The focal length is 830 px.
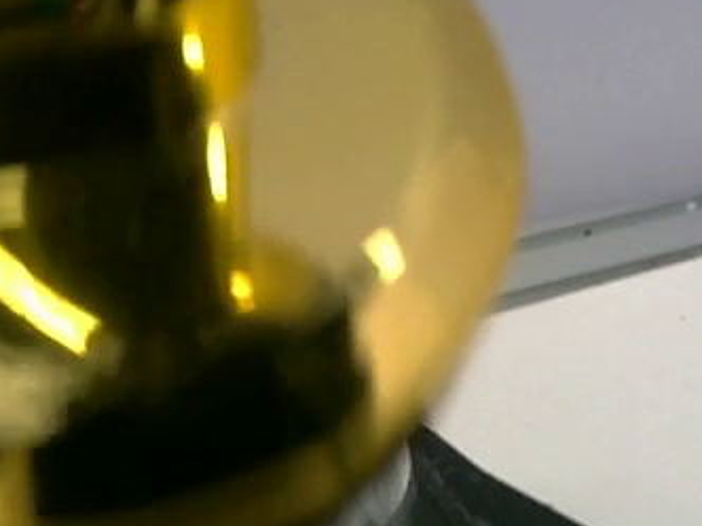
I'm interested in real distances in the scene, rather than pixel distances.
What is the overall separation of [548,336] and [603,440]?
0.180ft

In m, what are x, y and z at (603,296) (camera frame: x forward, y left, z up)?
(0.425, -0.123, -0.018)

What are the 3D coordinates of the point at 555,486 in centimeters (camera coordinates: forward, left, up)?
(37.2, -8.9, -9.9)

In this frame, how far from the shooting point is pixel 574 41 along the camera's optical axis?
0.325 m

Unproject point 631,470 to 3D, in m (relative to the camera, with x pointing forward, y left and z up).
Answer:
(0.380, -0.124, -0.093)

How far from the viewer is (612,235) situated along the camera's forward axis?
1.485 feet

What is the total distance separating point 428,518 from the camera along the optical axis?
9.7 centimetres

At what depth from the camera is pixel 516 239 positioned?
0.442 metres

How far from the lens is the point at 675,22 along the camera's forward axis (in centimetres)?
33.6

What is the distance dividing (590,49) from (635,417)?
0.552 feet

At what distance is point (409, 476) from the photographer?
11.1 centimetres

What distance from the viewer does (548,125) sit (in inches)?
14.45

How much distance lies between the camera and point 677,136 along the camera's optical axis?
412mm

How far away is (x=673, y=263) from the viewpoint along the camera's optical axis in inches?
17.48
